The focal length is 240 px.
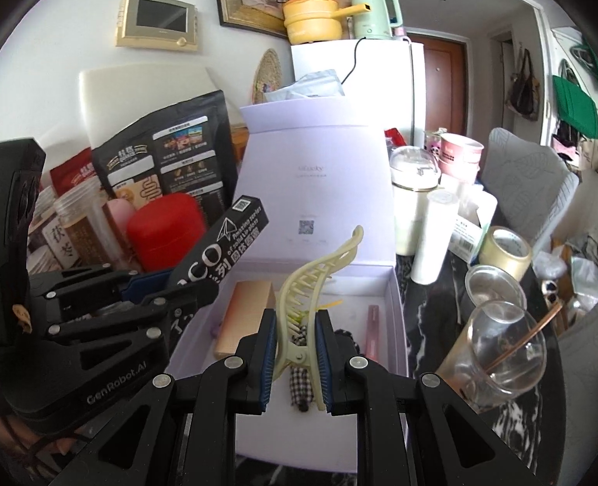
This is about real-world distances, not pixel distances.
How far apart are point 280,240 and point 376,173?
15.9 cm

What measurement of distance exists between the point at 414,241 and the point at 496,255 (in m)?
0.152

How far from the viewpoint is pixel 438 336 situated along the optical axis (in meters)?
0.242

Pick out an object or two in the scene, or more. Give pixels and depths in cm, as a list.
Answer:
- pink lip-gloss tube [373, 330]: 24.1 cm
- tan card box [245, 318]: 23.3 cm
- open lavender gift box [394, 295]: 24.8 cm
- checked fabric scrunchie [301, 380]: 20.5 cm

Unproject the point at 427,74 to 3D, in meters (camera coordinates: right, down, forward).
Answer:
(1.869, -2.465, 2.453)

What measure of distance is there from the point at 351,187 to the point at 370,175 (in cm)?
3.4

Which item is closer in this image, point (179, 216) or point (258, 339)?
point (258, 339)

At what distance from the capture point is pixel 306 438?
0.170 metres

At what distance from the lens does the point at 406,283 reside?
0.320 metres

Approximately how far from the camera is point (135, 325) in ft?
0.289

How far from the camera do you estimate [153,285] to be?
13.4 centimetres

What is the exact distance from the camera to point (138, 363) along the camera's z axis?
7.1 centimetres

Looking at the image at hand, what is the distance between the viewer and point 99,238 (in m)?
0.178

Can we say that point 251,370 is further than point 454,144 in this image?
No

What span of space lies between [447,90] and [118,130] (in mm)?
3879

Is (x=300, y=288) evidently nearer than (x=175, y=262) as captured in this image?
Yes

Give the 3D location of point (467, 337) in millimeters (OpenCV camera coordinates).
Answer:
(122, 67, 131)

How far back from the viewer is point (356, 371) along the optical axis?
2.82 inches
